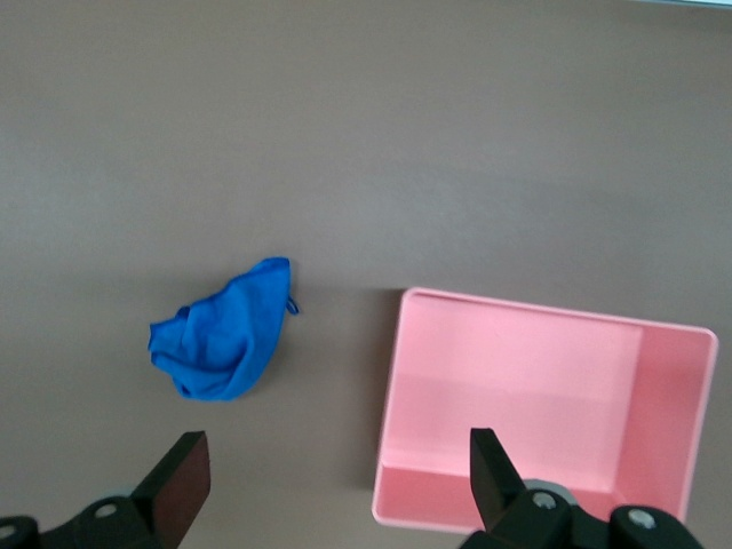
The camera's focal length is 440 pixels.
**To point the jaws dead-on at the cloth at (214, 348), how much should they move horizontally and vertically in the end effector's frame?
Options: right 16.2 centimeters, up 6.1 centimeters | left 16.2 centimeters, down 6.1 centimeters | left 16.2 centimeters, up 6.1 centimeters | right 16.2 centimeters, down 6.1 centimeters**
left 16.2 centimeters, down 6.1 centimeters

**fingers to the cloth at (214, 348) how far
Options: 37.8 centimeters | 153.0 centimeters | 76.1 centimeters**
37.8 centimeters

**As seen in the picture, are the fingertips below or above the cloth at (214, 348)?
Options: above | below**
below

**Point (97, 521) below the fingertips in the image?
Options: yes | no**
yes

